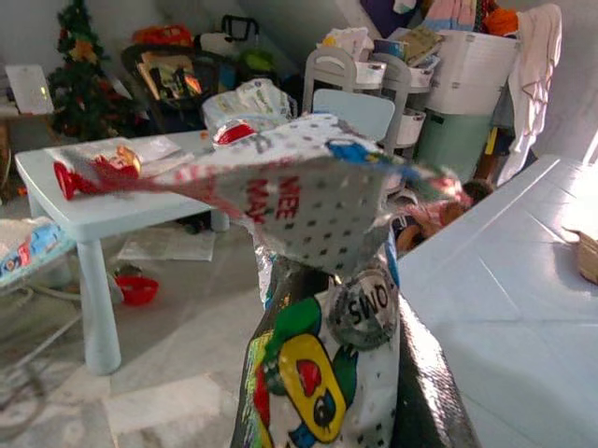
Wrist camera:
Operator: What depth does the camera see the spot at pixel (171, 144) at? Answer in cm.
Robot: Approximately 128 cm
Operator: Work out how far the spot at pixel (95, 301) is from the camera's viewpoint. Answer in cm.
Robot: Approximately 93 cm
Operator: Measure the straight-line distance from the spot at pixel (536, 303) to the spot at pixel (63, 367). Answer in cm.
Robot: Approximately 118 cm
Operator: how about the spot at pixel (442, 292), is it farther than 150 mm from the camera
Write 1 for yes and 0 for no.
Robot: 1
